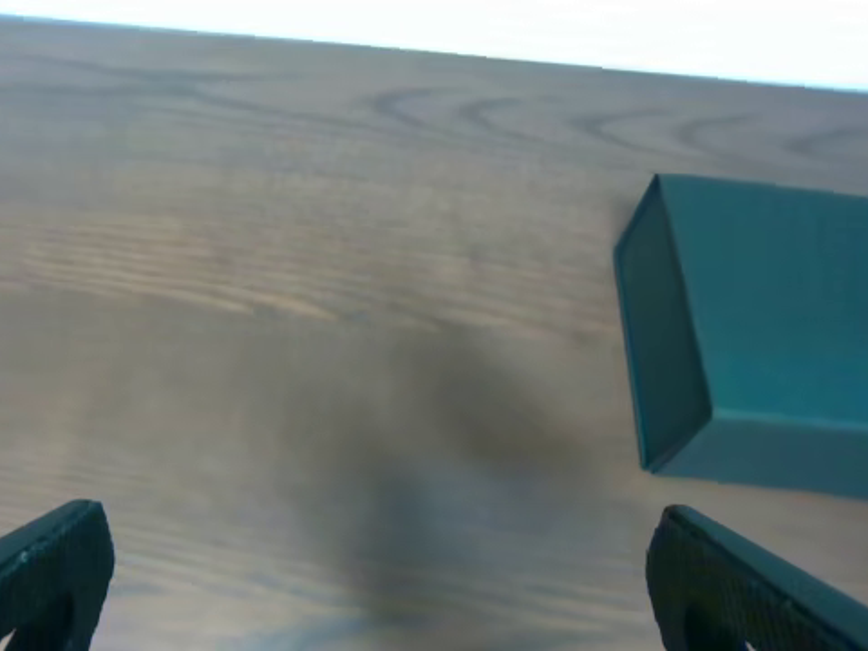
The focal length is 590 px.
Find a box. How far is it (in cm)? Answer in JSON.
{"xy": [782, 281], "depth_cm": 32.8}
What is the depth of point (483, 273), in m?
0.436
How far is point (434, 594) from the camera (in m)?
0.310
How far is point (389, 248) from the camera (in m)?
0.446
